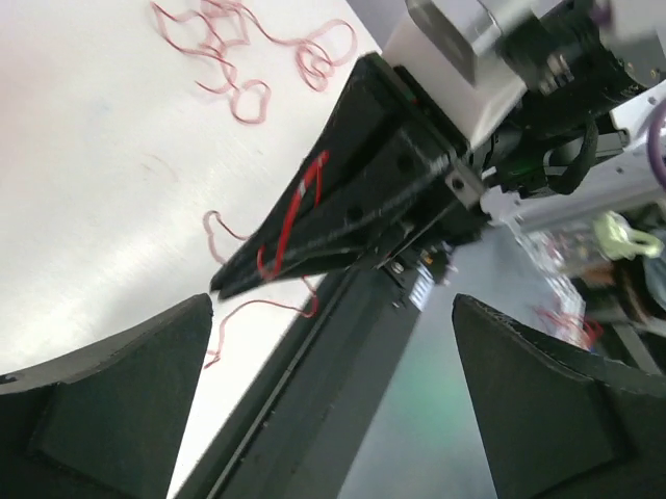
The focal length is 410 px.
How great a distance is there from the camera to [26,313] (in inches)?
13.05

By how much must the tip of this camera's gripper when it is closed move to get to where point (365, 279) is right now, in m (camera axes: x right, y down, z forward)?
(0.044, 0.015, 0.423)

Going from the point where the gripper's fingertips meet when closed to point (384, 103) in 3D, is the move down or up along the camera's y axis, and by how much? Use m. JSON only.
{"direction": "up", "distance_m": 0.079}

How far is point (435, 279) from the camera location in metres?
0.670

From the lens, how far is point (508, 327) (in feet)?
0.354

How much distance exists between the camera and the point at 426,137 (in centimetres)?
16.4

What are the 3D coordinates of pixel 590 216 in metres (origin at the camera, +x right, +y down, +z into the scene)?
(0.475, -0.073, 0.754)

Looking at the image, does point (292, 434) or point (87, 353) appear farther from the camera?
point (292, 434)

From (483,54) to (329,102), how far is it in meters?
0.507

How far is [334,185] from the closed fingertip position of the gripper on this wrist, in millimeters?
62

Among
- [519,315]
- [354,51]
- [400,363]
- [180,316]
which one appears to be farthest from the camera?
[519,315]

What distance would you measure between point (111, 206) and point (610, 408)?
424mm

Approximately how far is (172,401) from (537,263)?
3.071 feet

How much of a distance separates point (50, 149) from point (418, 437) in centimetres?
55.3

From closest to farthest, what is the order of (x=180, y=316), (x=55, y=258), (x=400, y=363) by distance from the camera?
1. (x=180, y=316)
2. (x=55, y=258)
3. (x=400, y=363)

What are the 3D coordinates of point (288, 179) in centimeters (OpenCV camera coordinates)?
(-6.1, -10.0, 53.4)

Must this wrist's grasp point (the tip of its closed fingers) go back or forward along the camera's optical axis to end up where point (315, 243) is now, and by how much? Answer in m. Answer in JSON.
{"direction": "forward", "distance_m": 0.042}

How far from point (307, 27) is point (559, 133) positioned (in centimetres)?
52.8

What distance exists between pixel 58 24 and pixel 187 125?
0.482 feet

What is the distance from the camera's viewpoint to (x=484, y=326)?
12.1 cm

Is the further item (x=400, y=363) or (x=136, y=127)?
(x=400, y=363)

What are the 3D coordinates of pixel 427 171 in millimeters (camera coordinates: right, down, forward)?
(36, -34, 162)

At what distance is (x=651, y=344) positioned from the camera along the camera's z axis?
266.3cm

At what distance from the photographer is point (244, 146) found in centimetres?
50.2

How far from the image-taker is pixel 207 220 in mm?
450

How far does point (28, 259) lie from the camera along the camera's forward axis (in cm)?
34.1

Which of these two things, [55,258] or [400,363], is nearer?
[55,258]
